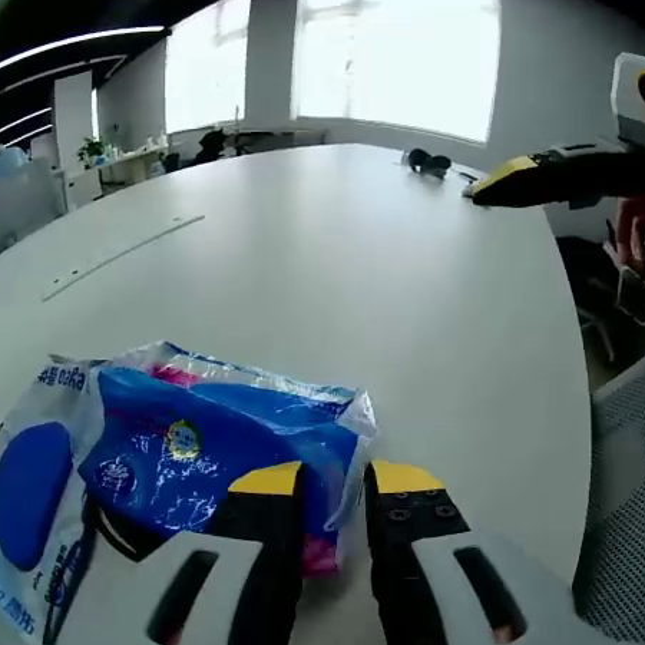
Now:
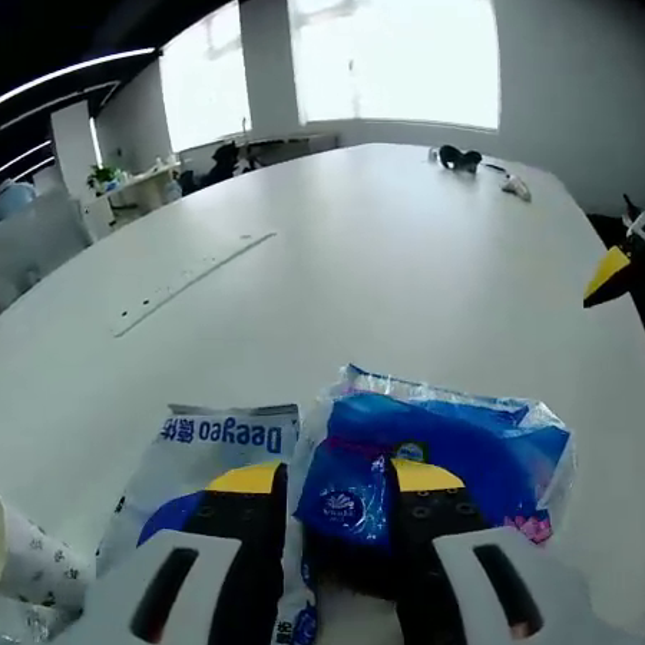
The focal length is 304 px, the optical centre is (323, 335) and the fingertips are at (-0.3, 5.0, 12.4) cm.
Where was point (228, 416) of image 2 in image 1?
[76, 365]
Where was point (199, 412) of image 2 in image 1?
[66, 361]
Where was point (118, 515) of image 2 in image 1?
out of view
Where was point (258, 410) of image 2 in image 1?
[93, 362]
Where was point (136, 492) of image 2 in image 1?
[11, 420]
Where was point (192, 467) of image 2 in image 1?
[49, 405]
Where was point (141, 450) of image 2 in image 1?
[24, 390]
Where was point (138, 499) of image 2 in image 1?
[11, 426]
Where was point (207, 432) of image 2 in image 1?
[62, 377]
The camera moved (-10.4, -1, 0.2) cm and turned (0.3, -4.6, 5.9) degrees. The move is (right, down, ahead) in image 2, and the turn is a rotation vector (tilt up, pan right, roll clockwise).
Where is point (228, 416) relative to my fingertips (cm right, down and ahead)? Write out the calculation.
Same point in image 1: (76, 365)
Lens distortion: too large to triangulate
Depth by eye ≈ 17.9 cm
Right of the camera ≈ -6.0 cm
Down from the camera ≈ 5.1 cm
From the fingertips = (right, down, depth) − fingertips = (-6.0, 5.1, 17.9) − (-0.3, 5.0, 12.4) = (-5.7, 0.1, 5.5) cm
If I closed now, would that point be between the fingertips? no
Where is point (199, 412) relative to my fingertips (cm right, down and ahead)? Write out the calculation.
Same point in image 1: (66, 361)
Lens distortion: too large to triangulate
Depth by eye ≈ 18.6 cm
Right of the camera ≈ -8.3 cm
Down from the camera ≈ 5.1 cm
From the fingertips = (right, down, depth) − fingertips = (-8.3, 5.1, 18.6) − (-0.3, 5.0, 12.4) = (-8.0, 0.1, 6.2) cm
If I closed now, would that point be between the fingertips? no
